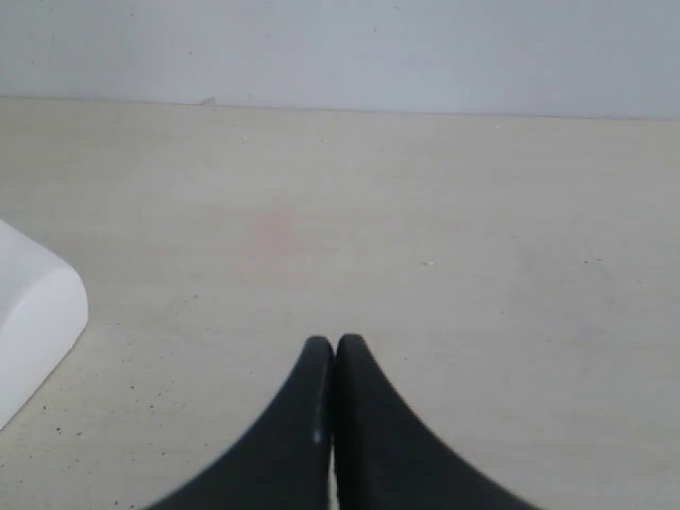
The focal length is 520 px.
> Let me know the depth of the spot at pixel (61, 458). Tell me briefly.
Approximately 278 mm.
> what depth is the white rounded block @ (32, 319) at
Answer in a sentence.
The depth is 294 mm.
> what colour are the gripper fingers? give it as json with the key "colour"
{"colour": "black"}
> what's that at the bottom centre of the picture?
the gripper's fingers
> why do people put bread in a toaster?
to make it warm, brown and crispy.
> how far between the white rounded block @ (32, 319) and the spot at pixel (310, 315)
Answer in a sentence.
That's roughly 167 mm.
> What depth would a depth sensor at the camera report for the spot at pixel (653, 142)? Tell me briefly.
592 mm, roughly.
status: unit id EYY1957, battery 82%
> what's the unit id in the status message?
EYY1957
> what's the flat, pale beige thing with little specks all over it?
it's a flat surface, like a tabletop or floor.
